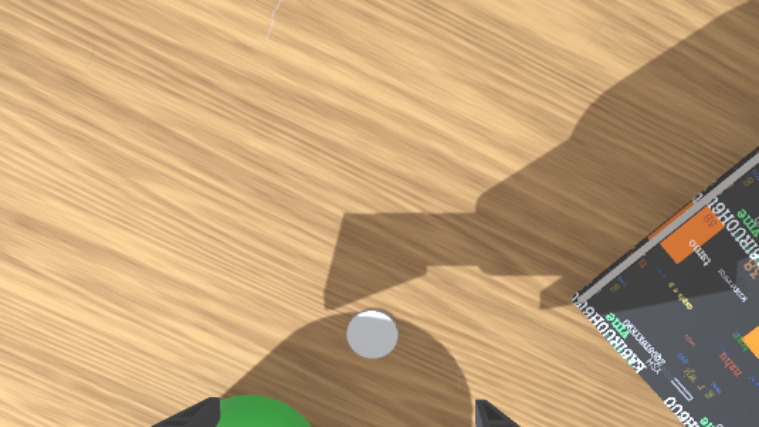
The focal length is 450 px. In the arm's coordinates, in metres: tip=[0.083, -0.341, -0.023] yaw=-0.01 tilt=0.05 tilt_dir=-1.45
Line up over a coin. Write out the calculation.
Coin: at (372, 334)
Spot straight below the gripper: (362, 337)
Offset right in the picture: about 0.004 m
Offset up in the picture: about 0.001 m
Picture right, in the arm's axes = (cos(yaw), sin(yaw)) = (cos(-0.01), sin(-0.01)) = (1.000, -0.010)
Picture up, in the arm's axes = (-sin(yaw), cos(yaw)) = (0.010, 1.000)
Move = offset right * picture right + offset up * picture up = 0.004 * (1.000, -0.010) + 0.001 * (0.010, 1.000) = (0.004, 0.001) m
Target = tip + move = (0.083, -0.341) + (0.004, 0.001) = (0.087, -0.340) m
Distance to move = sqrt(0.004^2 + 0.001^2) = 0.004 m
Lined up already (within 0.02 m)? 0.004 < 0.02, so yes
